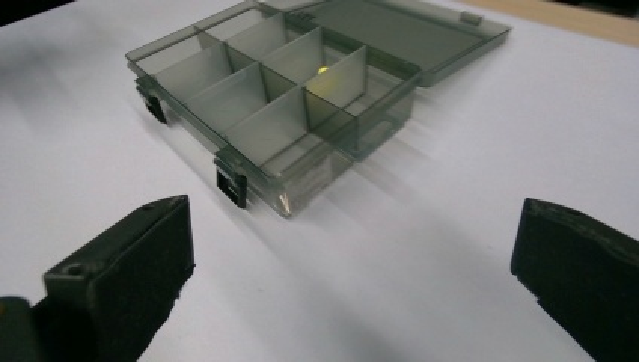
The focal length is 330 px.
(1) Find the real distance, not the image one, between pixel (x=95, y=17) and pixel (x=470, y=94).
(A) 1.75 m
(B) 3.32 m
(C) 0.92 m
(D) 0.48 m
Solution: D
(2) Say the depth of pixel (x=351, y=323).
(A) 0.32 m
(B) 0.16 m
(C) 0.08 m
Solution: B
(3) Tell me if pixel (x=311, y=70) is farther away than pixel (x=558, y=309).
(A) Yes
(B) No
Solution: A
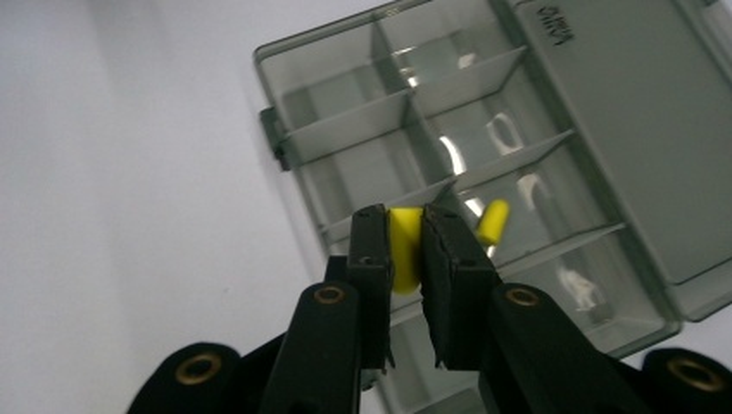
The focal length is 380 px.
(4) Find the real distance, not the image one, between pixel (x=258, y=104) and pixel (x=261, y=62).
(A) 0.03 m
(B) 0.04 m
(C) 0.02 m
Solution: B
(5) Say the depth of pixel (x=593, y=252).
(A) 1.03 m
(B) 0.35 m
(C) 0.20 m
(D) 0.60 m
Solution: C
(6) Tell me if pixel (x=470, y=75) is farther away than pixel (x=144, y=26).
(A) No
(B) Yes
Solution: A
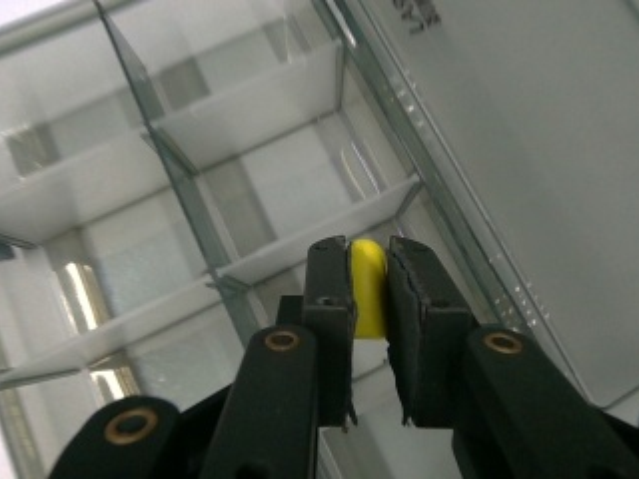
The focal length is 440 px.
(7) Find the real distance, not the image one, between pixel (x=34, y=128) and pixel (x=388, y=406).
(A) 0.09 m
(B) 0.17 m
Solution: B
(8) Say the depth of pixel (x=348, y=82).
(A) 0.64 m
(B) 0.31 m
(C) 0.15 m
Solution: C
